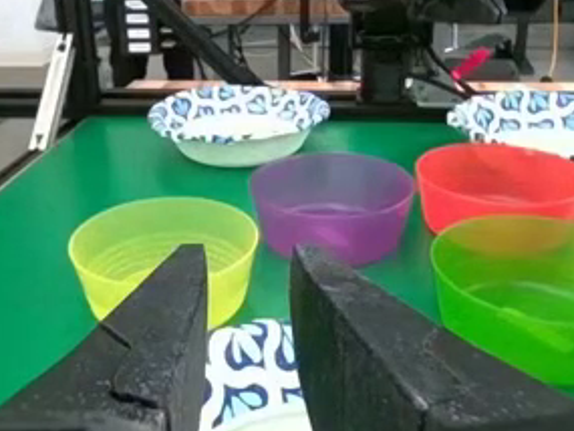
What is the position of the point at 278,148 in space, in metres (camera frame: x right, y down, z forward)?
(-0.010, -0.064, 0.621)

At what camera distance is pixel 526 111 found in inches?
25.00

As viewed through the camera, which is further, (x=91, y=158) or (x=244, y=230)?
(x=91, y=158)

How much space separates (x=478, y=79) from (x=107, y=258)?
597 mm

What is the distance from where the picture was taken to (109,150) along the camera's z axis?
708 mm

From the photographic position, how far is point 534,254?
1.447 ft

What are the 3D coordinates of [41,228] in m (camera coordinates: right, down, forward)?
(-0.208, 0.011, 0.539)

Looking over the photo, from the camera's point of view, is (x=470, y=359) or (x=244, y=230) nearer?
(x=470, y=359)

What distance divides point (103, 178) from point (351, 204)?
0.821 ft

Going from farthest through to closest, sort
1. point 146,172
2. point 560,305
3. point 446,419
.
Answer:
1. point 146,172
2. point 560,305
3. point 446,419

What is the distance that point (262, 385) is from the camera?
1.075 feet

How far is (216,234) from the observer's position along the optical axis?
1.489ft

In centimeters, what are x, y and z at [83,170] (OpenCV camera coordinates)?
(-21.0, -4.7, 65.9)

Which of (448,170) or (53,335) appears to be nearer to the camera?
(53,335)

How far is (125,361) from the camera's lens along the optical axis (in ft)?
0.22

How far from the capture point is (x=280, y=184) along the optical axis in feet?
1.76

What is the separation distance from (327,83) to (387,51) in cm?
15.5

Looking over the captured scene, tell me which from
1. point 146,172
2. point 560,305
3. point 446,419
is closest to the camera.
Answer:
point 446,419

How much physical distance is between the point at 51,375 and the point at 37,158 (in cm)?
68.2

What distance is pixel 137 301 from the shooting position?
8.3 cm

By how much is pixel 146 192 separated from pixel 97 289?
0.23 meters

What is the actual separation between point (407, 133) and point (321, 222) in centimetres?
30.8

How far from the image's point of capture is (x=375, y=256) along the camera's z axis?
19.17 inches
